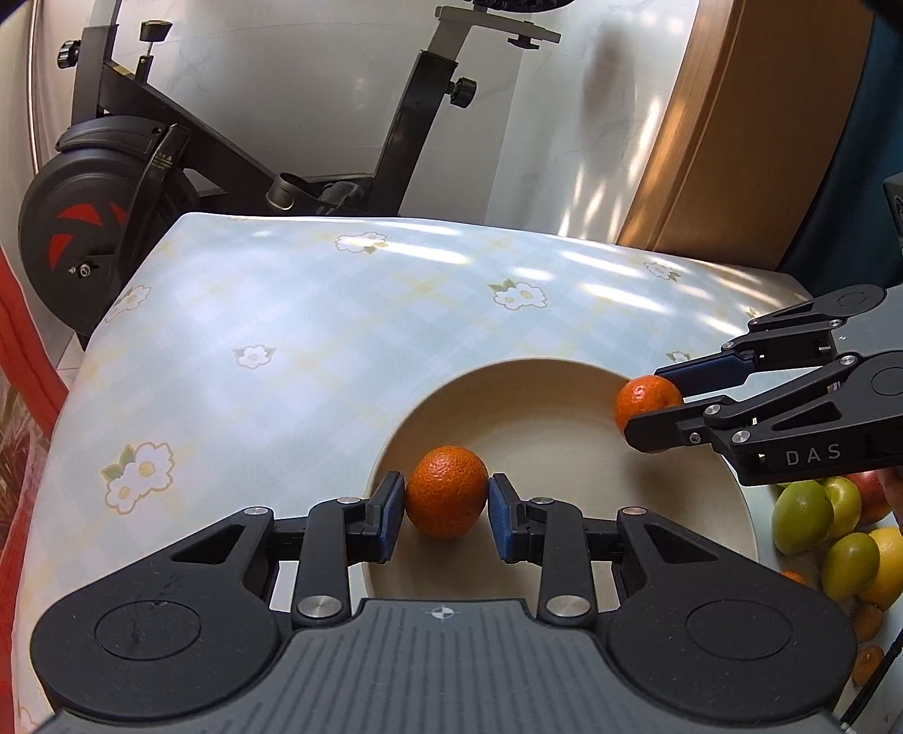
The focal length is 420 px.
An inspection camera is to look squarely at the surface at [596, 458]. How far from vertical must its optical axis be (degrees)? 2
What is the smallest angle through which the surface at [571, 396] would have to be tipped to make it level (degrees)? 52
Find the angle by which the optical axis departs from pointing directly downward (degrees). 45
